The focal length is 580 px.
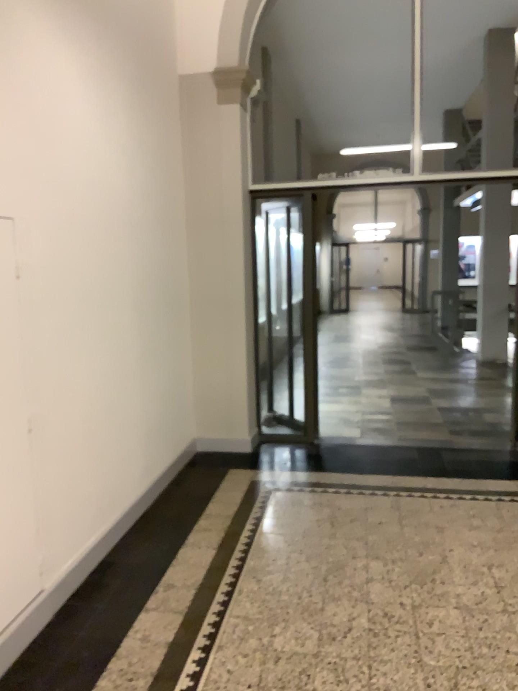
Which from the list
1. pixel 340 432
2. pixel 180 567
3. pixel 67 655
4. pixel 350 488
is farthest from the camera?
pixel 340 432

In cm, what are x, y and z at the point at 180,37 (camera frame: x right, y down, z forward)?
(-59, -231, 447)

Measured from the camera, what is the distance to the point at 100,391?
10.3 feet

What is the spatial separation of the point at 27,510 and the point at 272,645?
45.7 inches

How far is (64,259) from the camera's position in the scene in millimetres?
2764

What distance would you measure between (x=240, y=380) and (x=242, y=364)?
0.14m

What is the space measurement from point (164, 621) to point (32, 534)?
68 cm

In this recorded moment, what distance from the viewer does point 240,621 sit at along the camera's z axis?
8.23 feet

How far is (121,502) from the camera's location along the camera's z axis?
3.43 meters

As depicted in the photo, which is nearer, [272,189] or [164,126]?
[164,126]

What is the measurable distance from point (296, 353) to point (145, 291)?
1.59m

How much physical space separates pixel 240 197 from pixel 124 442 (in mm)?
2118

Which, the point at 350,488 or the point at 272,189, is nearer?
the point at 350,488

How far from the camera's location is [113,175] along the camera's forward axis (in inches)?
131

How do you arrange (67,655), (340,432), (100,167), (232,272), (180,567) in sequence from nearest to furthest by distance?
(67,655)
(180,567)
(100,167)
(232,272)
(340,432)

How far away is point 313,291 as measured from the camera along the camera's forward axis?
16.0ft

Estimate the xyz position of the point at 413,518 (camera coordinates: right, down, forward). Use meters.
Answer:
(0.93, 1.08, 3.46)

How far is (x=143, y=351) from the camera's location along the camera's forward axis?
3.83 m

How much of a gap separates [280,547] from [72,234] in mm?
1962

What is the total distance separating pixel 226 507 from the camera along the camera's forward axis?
369cm

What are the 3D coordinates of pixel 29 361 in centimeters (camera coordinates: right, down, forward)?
(-97, 10, 247)

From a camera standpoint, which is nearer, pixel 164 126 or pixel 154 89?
pixel 154 89

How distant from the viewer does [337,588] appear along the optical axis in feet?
8.98
